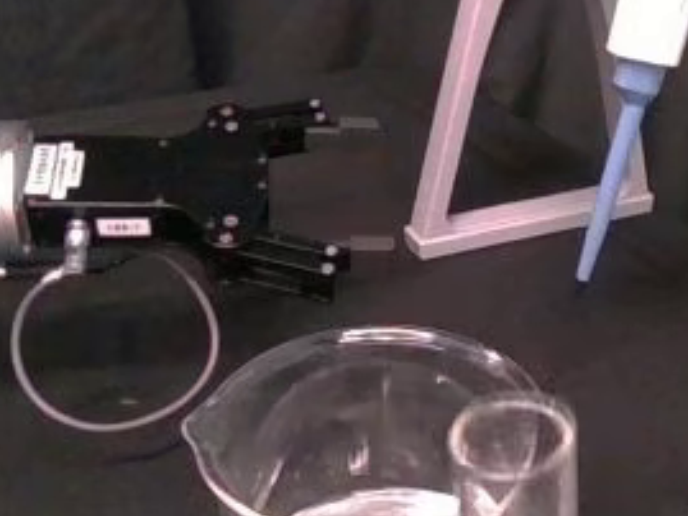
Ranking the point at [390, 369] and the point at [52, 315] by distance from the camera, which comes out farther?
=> the point at [52, 315]
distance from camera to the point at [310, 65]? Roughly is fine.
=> 90 cm
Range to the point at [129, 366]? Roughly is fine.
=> 51 cm
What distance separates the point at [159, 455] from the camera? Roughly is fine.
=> 45 cm
